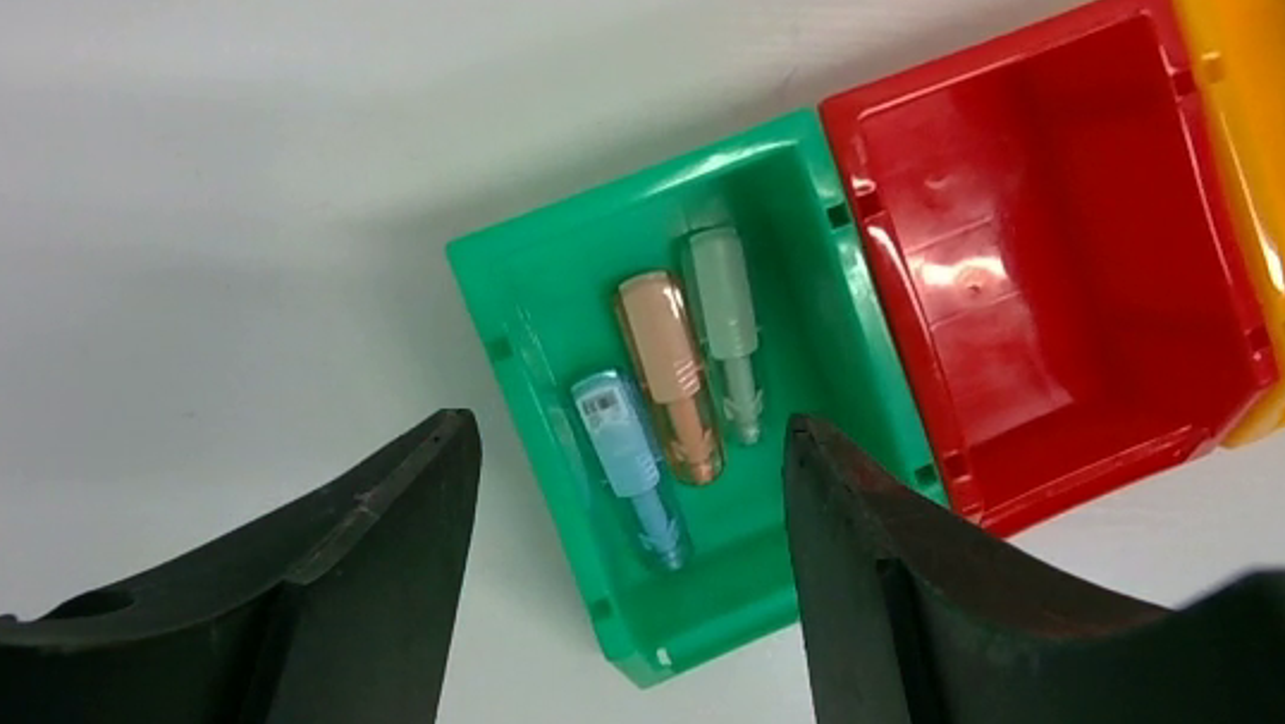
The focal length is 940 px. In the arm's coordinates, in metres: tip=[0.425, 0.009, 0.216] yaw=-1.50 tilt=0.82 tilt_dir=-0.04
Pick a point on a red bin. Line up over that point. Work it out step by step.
Red bin: pixel (1030, 180)
Spot straight below the gripper: (587, 331)
Error right in the image ≈ 0.175 m
Error up in the image ≈ 0.058 m
Image right, in the arm's axes = (cos(yaw), sin(yaw)) = (cos(-1.50), sin(-1.50)) = (0.071, -0.997)
Image up, in the arm's axes = (-sin(yaw), cos(yaw)) = (0.997, 0.071)
Move = error right × image right + error up × image up = 0.175 × (0.071, -0.997) + 0.058 × (0.997, 0.071) = (0.070, -0.170) m
New position = tip + move = (0.425, 0.009) + (0.070, -0.170) = (0.495, -0.161) m
Distance to move = √(0.070² + (-0.170)²) = 0.184 m
Lined up to begin with (within 0.02 m)? 0.184 ≥ 0.02, so no
